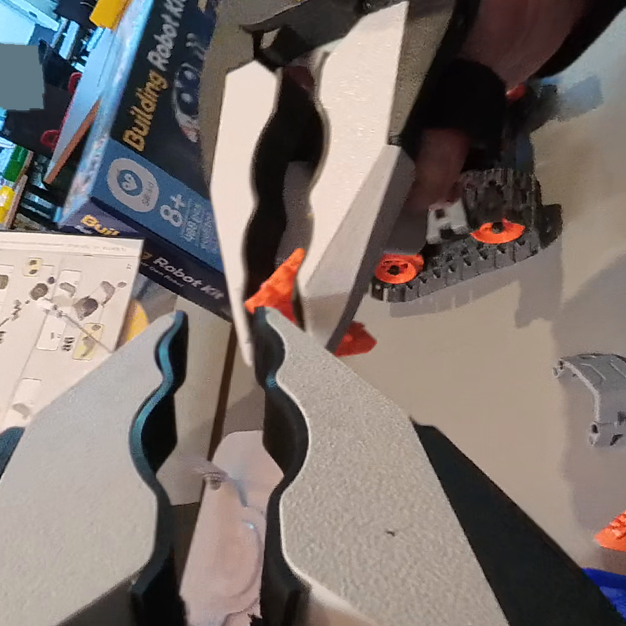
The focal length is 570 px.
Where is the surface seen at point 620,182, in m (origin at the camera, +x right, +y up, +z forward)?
(0.169, 0.071, 0.367)

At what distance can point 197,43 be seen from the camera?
0.561 metres

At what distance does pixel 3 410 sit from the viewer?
36.0 cm

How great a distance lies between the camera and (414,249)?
20.3 centimetres

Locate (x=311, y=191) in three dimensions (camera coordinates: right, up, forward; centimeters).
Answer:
(-0.3, 3.4, 17.0)

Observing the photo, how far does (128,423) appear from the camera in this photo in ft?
0.295

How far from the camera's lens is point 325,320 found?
0.539 ft

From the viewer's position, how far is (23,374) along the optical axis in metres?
0.376

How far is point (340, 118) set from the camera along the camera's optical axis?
0.171 m

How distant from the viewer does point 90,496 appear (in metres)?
0.074

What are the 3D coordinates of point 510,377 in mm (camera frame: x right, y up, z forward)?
(112, -41, 357)

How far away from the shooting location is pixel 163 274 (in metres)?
0.486
